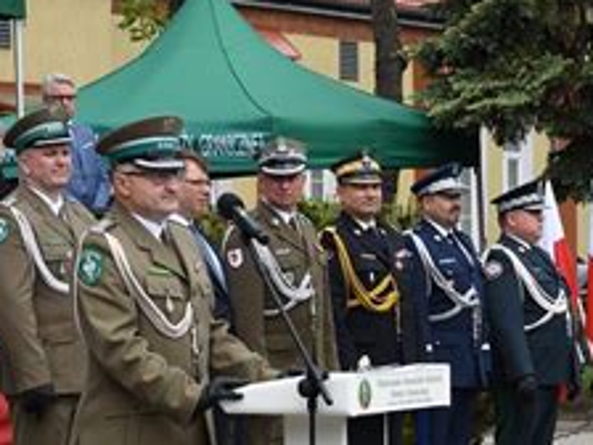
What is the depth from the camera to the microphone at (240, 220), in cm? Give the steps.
Edges: (218, 196), (267, 244)
Real span parallel to the image plane ~ 21.8 cm
Span in pixels = sqrt((267 - 218)**2 + (244 - 196)**2) = 69 px
Focal length ~ 2580 px
Depth = focal length * real span / span in pixels = 2580 * 21.8 / 69 = 815.1 cm
